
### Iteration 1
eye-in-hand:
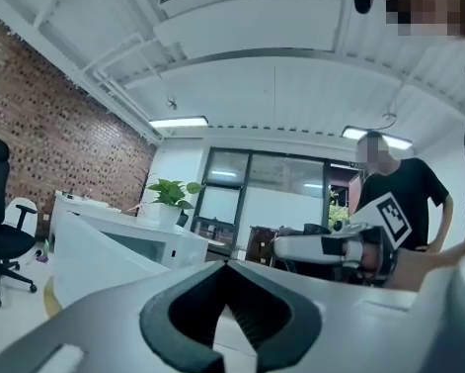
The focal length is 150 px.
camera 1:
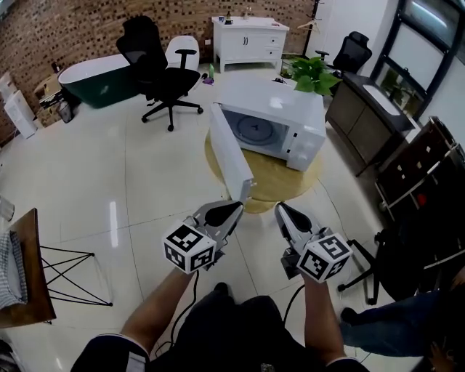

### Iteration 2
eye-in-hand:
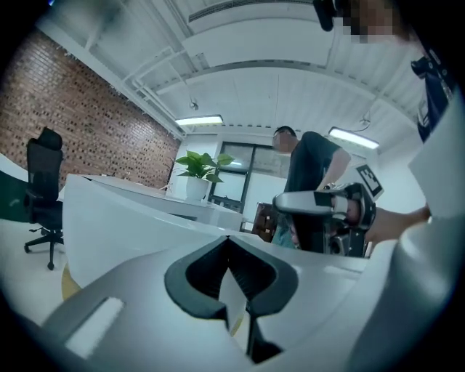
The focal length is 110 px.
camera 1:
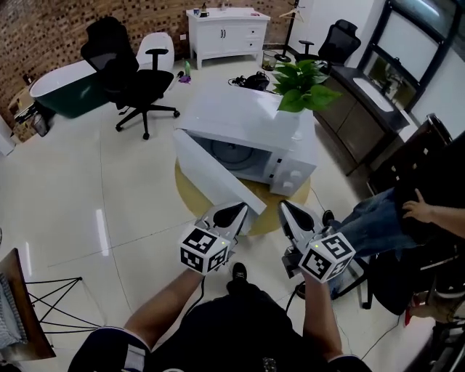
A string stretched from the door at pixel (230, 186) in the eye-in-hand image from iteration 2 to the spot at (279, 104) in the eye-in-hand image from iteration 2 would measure 2.26 m.
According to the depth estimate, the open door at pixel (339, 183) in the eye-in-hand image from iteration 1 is 2.90 m from the camera.
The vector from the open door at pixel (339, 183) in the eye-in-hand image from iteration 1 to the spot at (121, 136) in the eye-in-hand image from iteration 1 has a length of 4.73 m.
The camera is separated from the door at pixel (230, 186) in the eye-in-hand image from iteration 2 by 3.01 m.
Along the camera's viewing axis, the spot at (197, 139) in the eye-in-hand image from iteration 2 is 3.20 m out.
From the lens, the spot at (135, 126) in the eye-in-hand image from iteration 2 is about 1.84 m away.
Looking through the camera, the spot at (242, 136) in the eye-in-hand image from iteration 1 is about 2.98 m away.
